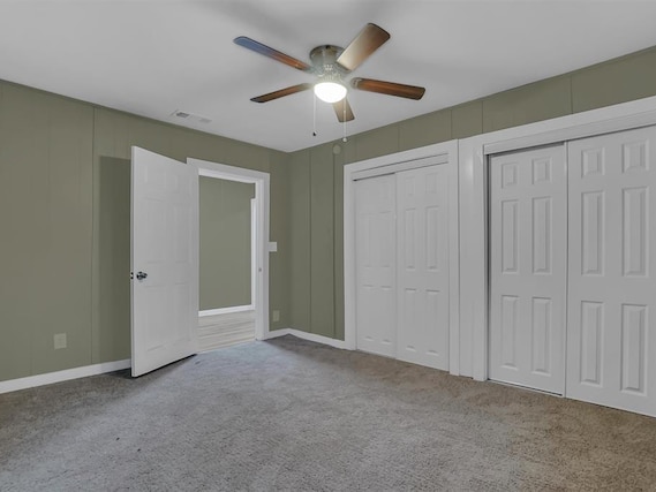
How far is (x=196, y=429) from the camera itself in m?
2.40

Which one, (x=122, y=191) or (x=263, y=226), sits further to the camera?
(x=263, y=226)

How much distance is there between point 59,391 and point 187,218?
6.29 ft

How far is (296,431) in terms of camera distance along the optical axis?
2382 mm

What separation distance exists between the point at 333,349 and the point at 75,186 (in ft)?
10.3

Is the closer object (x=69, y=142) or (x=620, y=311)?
(x=620, y=311)

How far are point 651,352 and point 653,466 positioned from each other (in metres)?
0.86

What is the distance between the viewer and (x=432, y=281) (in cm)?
368

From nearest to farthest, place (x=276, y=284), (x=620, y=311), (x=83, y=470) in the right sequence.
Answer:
1. (x=83, y=470)
2. (x=620, y=311)
3. (x=276, y=284)

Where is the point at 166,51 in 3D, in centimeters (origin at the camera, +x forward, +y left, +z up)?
(253, 111, 134)

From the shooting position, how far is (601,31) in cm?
236

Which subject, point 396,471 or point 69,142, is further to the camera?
point 69,142

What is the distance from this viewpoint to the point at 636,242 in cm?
263

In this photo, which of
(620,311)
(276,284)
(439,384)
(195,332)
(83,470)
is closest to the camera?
(83,470)

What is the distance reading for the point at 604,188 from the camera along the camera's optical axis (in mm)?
2752

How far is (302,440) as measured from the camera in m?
2.27

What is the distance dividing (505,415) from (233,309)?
5284 mm

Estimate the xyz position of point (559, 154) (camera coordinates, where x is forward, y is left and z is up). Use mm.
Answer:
(2970, -1839, 723)

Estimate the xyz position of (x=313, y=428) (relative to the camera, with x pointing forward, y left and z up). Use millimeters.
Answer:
(2432, 100, -1197)

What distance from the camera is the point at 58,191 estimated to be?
3.24m

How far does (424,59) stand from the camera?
8.81ft

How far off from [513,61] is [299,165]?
9.61 ft

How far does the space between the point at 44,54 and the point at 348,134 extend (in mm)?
2863
